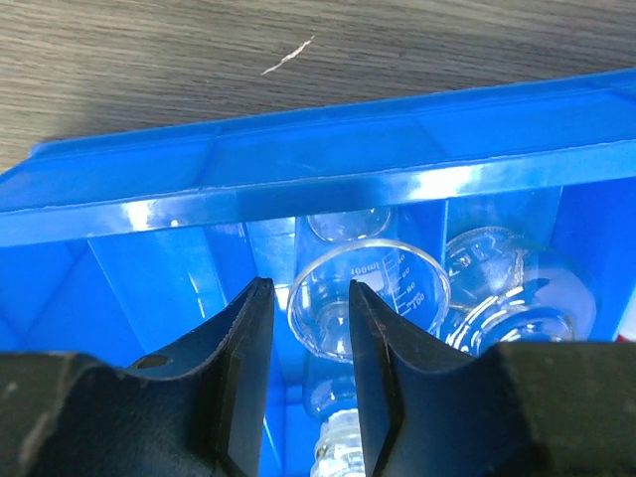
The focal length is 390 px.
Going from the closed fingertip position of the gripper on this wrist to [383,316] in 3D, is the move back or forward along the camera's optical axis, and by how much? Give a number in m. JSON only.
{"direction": "back", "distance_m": 0.044}

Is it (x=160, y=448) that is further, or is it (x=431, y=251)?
(x=431, y=251)

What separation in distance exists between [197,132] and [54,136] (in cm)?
6.9

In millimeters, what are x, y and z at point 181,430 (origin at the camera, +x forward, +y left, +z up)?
(56, 20, -27)

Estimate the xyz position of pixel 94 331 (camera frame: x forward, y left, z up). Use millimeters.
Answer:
(199, 115, -47)

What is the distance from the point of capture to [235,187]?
0.099 m

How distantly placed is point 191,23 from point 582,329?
0.685 ft

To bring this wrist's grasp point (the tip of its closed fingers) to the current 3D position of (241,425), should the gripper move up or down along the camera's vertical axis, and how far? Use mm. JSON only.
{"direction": "down", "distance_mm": 23}

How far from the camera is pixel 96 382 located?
3.6cm

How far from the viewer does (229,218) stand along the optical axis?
103 millimetres

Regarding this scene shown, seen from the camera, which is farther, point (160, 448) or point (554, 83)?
point (554, 83)

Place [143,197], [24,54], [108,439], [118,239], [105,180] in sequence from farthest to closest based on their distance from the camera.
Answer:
[118,239] → [24,54] → [105,180] → [143,197] → [108,439]

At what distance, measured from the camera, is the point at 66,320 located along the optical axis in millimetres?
178

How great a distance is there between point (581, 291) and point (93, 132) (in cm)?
22.6

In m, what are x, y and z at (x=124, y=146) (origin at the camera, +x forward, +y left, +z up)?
(0.160, 0.080, 0.039)

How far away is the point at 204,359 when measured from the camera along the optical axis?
76 mm

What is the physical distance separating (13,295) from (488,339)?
19.2cm

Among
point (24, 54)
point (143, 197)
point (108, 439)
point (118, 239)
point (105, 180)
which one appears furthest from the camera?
point (118, 239)

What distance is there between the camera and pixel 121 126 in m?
0.173

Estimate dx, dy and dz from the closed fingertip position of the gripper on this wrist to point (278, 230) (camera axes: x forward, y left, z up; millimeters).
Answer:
(55, 18, 24)

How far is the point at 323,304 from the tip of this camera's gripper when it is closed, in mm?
11

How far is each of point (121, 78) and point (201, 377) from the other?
15.1 centimetres

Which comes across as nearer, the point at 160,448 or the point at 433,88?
the point at 160,448

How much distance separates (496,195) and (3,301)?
0.723ft

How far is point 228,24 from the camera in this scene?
0.154 metres

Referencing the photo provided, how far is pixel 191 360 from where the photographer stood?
0.075 m

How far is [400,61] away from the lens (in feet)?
0.540
